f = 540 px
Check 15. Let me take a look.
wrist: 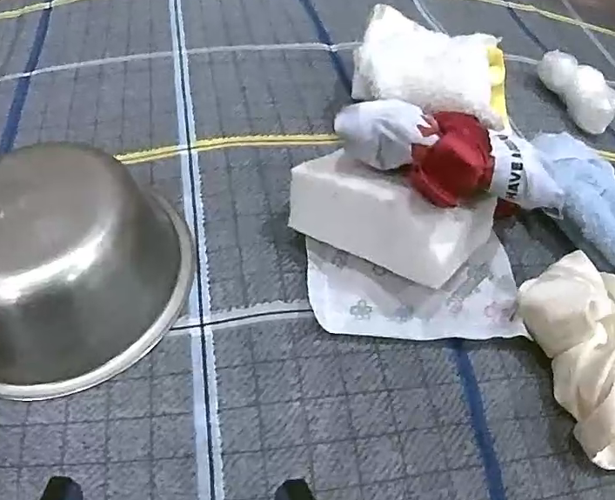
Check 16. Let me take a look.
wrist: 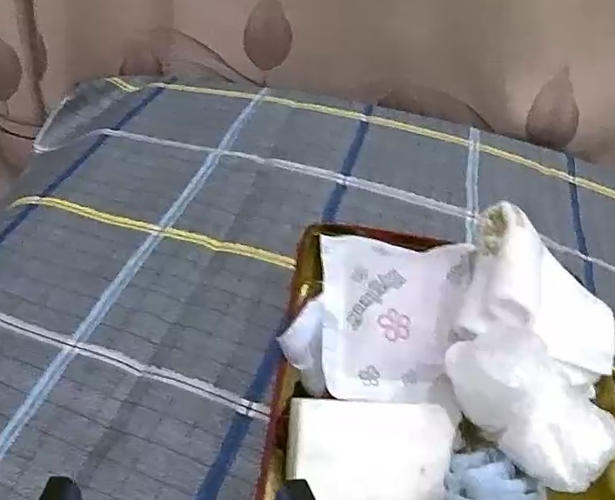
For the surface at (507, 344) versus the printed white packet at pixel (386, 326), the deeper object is the printed white packet at pixel (386, 326).
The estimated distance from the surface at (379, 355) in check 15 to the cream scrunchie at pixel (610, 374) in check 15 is 9.4 centimetres.
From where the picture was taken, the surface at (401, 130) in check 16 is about 49.4 centimetres away.
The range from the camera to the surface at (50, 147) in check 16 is 47.5 centimetres.
